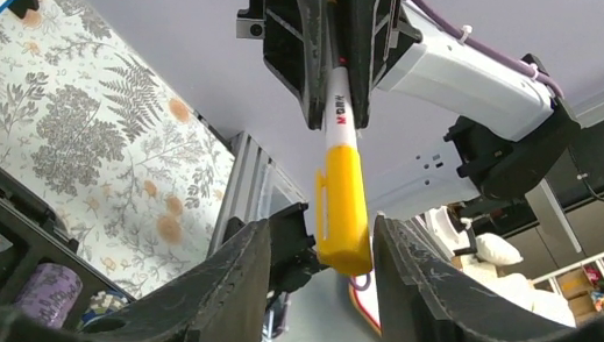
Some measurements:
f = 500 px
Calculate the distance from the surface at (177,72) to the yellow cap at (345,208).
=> 759 millimetres.
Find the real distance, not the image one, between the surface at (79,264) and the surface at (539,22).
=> 708 millimetres.
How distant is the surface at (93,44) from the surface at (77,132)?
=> 157 millimetres.
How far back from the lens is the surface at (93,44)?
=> 672 millimetres.
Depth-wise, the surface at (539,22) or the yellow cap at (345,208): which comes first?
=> The yellow cap at (345,208).
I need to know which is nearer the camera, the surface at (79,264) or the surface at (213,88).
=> The surface at (79,264).
